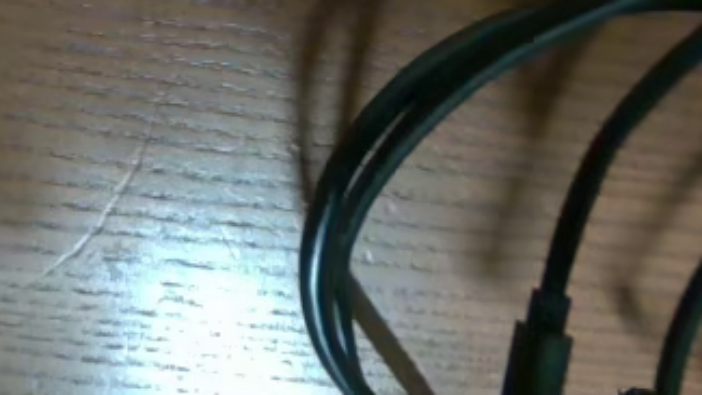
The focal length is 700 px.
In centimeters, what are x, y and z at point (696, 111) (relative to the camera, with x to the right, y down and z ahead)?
(6.3, -1.6, 13.7)

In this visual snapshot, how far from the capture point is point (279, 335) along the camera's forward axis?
0.140m

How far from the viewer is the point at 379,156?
0.120 m

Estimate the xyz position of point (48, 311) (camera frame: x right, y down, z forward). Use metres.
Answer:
(-0.058, 0.022, 0.129)

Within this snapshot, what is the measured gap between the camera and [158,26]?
0.370 feet

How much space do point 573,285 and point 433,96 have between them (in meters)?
0.056

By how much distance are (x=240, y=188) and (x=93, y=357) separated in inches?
1.82

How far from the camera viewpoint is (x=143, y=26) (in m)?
0.112

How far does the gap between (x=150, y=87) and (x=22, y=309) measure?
5.1 cm

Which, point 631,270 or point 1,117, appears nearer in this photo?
point 1,117

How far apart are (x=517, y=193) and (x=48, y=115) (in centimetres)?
8.7

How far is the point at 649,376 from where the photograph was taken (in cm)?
16.1

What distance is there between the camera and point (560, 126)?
0.133m

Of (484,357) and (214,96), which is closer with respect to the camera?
(214,96)

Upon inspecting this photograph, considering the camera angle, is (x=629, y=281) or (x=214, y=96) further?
(x=629, y=281)

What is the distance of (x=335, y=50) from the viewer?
0.394 feet

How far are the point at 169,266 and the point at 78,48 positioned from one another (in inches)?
1.71

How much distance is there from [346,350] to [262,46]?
2.38 inches

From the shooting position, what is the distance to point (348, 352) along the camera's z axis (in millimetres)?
137

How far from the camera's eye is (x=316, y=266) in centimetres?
12.6

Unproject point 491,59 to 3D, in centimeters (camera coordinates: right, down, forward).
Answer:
(2.2, -2.2, 11.6)
